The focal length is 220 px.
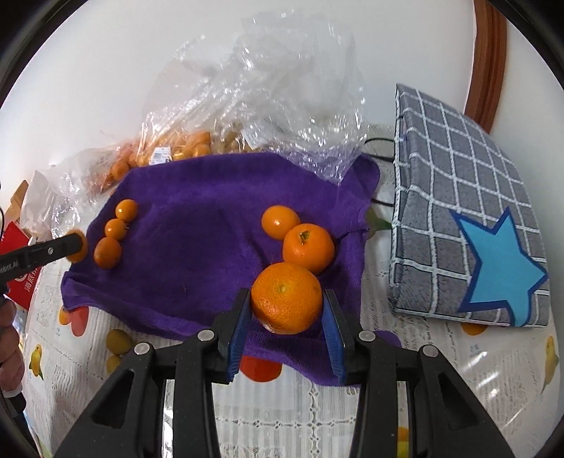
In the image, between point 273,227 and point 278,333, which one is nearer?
point 278,333

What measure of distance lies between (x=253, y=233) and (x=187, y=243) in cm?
7.5

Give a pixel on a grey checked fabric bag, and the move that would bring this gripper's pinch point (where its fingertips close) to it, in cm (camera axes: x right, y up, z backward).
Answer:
(455,197), offset (19.1, 8.4, -5.9)

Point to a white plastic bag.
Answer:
(37, 201)

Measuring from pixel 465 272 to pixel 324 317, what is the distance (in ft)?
0.485

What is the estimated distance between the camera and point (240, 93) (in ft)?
0.829

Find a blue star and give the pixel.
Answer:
(502, 268)

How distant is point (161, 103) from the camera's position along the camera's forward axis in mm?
287

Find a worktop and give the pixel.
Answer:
(464, 358)

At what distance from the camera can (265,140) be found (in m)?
0.247

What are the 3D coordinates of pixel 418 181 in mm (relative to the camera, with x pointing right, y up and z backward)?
(134, 59, -185)

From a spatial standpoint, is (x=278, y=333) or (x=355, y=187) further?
(x=355, y=187)

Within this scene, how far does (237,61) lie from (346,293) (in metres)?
0.346

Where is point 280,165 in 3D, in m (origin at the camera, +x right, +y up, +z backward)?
(-0.007, 0.087, -0.242)

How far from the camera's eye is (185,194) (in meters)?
0.265

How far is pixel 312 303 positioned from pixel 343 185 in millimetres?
131

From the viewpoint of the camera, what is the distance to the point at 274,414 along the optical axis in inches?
4.78

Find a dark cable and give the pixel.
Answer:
[385,140]

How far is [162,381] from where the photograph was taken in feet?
0.202

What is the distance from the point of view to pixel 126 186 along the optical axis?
0.865ft

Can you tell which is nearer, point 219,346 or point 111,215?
point 219,346

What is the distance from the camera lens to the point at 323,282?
6.74 inches

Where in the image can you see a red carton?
[22,282]
